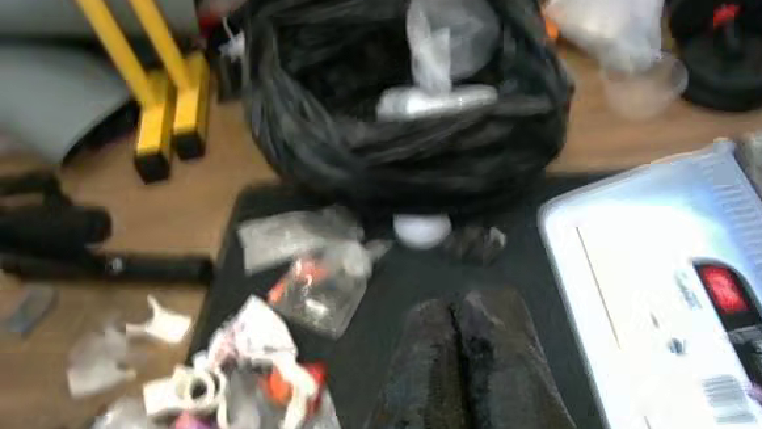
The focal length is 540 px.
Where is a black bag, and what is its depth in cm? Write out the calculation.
Location: (324, 30)
Edge pixels: (248, 112), (556, 58)
Apparent size = √((556 − 248)² + (112 − 58)²) = 313 px
Physical size ≈ 49.9 cm
Depth = focal length × physical size ÷ apparent size = 540 × 49.9 ÷ 313 = 86.1 cm
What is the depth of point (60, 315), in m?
0.917
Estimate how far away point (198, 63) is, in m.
1.240
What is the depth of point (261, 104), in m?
0.824
